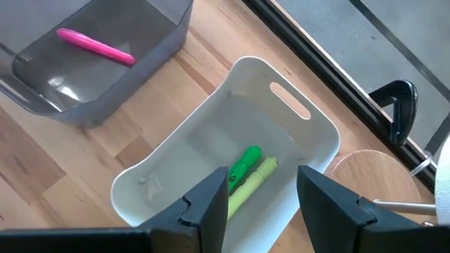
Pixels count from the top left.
After the wrist spins the camera 360 degrees about its viewing axis, where does the pink marker seen at column 77, row 38 appear, left or right?
[A] left
[B] right
Answer: [A]
Placing cropped thumbnails of the pink marker seen at column 77, row 38 and the yellow marker seen at column 269, row 166 side by side in their original left-to-right order, which would be at the left end, the yellow marker seen at column 269, row 166 or the pink marker seen at column 77, row 38?
[A] the pink marker
[B] the yellow marker
Answer: [A]
Suppose the wrist-camera picture is spun 180 degrees. Of the yellow marker seen at column 269, row 166 or the pink marker seen at column 77, row 38, which ends up closer to the image's bottom?
[A] the pink marker
[B] the yellow marker
Answer: [A]
